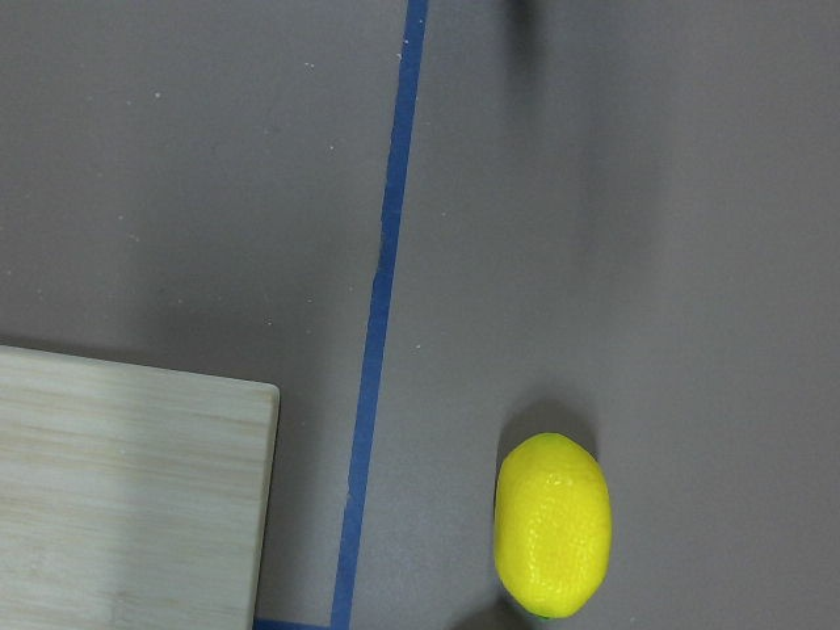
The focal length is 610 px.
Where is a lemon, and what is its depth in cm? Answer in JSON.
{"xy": [554, 523], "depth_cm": 27.4}
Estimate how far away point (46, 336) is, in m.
0.316
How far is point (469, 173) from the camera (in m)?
0.308
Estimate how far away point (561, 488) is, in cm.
27.6
